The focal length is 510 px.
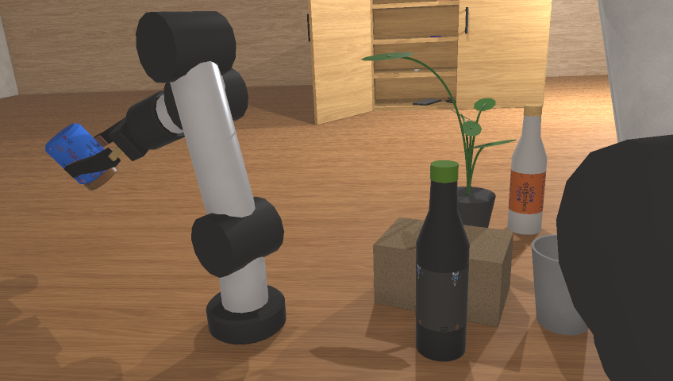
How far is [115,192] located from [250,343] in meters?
0.810

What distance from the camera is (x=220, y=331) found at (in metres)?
0.644

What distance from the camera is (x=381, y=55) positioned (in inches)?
32.09

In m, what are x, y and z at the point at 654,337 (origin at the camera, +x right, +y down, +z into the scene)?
(0.122, 0.056, 0.196)

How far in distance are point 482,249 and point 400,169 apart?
721 millimetres

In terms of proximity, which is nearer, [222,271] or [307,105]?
[222,271]

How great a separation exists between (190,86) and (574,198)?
471 millimetres

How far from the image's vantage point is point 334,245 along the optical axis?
3.029ft

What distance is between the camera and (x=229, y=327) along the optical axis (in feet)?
2.087

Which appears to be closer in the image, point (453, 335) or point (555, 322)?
point (453, 335)

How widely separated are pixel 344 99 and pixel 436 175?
1625 millimetres

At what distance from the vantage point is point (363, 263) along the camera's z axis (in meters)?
0.851

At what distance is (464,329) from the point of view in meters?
0.598

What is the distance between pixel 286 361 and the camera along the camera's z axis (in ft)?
2.002

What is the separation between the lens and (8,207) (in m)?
1.214

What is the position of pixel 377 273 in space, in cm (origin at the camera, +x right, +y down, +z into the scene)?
(5.7, 11.5, 71.1)

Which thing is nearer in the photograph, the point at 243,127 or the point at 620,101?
the point at 620,101
